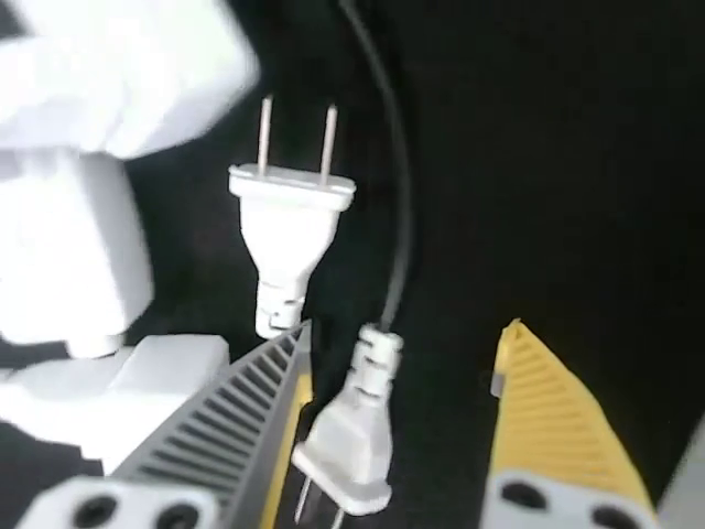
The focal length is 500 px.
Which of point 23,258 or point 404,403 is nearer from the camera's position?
point 23,258

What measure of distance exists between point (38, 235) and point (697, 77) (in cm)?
13.6

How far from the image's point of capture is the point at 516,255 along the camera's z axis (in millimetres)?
113

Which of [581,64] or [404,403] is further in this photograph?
[404,403]

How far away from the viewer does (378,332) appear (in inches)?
4.48

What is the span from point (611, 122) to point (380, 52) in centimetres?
5.0

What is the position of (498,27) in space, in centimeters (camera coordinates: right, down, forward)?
(3.1, -4.5, 9.9)

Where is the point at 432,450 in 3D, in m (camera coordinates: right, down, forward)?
(0.024, 0.050, 0.131)

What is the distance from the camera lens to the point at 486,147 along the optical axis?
106mm

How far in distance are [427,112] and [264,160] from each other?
1.40 inches

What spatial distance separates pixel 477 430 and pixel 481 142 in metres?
0.072

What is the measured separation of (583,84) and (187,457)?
0.102m

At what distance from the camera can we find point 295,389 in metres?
0.109

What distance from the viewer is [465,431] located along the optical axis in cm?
12.8

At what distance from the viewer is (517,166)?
0.107m

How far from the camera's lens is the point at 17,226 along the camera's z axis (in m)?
0.101

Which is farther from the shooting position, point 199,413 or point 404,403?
point 404,403

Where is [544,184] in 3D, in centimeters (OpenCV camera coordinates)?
(4.4, -1.6, 10.8)

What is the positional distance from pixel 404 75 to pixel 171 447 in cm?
8.3

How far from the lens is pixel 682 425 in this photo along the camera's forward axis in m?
0.123

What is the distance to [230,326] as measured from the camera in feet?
0.414
